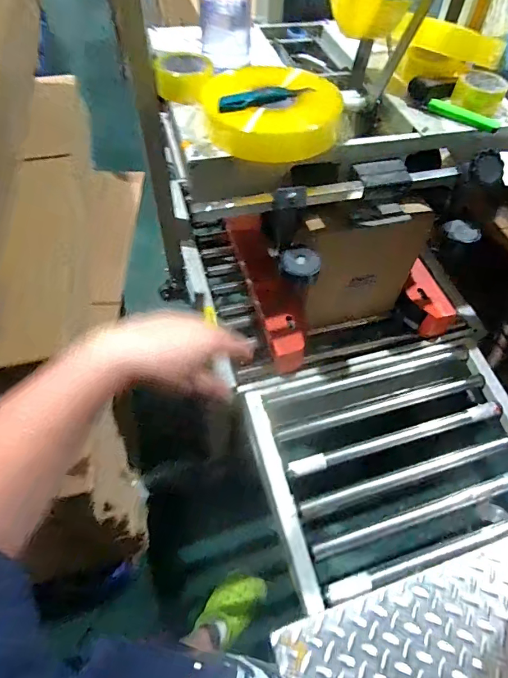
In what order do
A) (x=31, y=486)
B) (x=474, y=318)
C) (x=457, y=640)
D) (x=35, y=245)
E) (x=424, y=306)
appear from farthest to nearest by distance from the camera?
(x=474, y=318) → (x=424, y=306) → (x=457, y=640) → (x=35, y=245) → (x=31, y=486)

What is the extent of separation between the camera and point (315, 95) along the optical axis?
69.9 centimetres

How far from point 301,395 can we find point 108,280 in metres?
0.476

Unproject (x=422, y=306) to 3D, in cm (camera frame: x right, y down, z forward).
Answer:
(39.0, -7.6, 97.3)

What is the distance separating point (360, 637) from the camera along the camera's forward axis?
74.6cm

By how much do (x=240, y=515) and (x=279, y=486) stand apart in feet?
1.652

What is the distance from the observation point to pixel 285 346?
3.024 ft

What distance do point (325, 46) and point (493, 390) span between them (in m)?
0.924

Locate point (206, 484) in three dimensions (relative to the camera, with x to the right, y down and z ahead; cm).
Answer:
(-13.6, 42.3, 130.2)

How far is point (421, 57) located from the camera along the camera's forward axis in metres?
0.853

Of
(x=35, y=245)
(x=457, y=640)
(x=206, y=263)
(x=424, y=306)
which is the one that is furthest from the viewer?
(x=206, y=263)

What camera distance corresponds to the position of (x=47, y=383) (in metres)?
0.339

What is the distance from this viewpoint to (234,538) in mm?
1294

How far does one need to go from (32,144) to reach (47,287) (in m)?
0.208

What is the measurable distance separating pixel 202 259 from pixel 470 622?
0.974 meters

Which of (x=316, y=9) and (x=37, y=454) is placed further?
(x=316, y=9)

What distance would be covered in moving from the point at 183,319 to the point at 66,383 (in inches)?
5.13

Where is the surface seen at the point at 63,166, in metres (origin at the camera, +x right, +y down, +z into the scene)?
(-0.286, -0.260, 0.646)

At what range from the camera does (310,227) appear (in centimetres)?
80.2

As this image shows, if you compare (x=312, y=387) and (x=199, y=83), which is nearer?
(x=199, y=83)

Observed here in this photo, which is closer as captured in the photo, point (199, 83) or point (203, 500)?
point (199, 83)

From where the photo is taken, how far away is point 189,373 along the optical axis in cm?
39.5

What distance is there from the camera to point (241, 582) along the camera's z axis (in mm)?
1130
